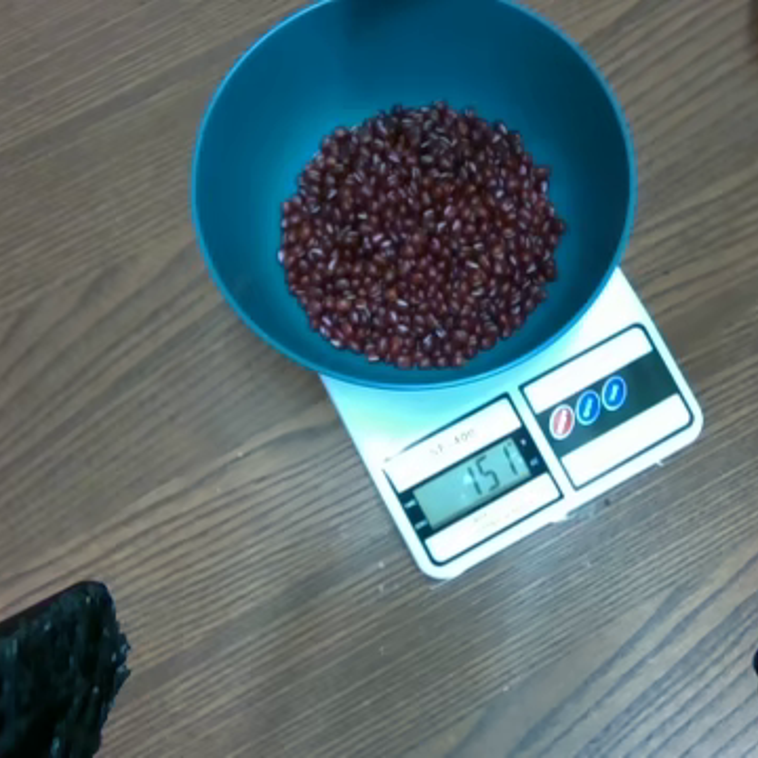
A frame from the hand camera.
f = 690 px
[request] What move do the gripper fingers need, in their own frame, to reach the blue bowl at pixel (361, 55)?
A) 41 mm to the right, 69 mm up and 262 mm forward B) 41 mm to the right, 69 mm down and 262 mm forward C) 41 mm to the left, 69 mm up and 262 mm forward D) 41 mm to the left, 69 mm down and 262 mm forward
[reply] C)
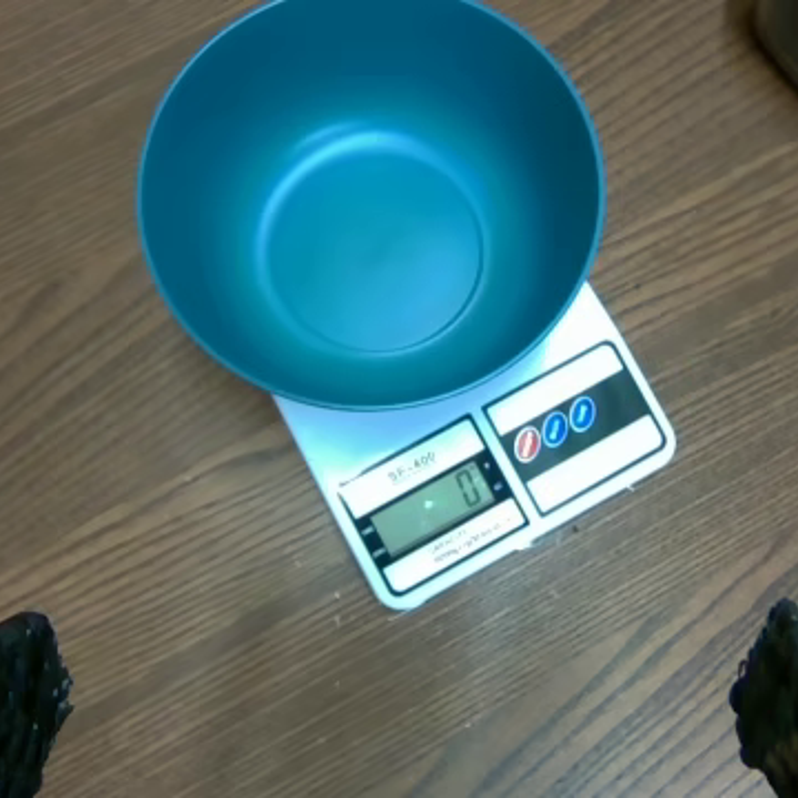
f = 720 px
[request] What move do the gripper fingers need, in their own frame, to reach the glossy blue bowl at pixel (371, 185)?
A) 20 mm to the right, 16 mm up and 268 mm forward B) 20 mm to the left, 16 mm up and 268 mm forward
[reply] B)
